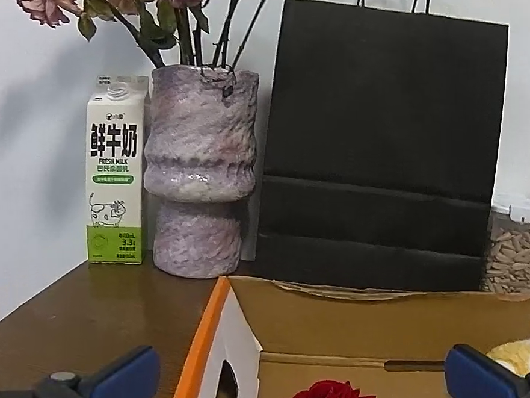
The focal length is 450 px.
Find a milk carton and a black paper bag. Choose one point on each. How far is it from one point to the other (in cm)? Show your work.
Milk carton: at (116, 172), depth ≈ 51.0 cm
Black paper bag: at (385, 148), depth ≈ 47.4 cm
Offset in the image plane ≈ 31.7 cm
Depth offset = 51.0 - 47.4 = 3.6 cm
Total distance = √(offset in the image plane² + depth offset²) = √(31.7² + 3.6²) = 31.9 cm
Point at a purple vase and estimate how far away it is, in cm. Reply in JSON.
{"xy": [200, 172], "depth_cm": 47.7}
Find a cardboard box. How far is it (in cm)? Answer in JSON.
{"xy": [193, 365], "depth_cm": 21.5}
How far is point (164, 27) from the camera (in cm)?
45.4
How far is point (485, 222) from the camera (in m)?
0.478
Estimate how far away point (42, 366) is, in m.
0.306
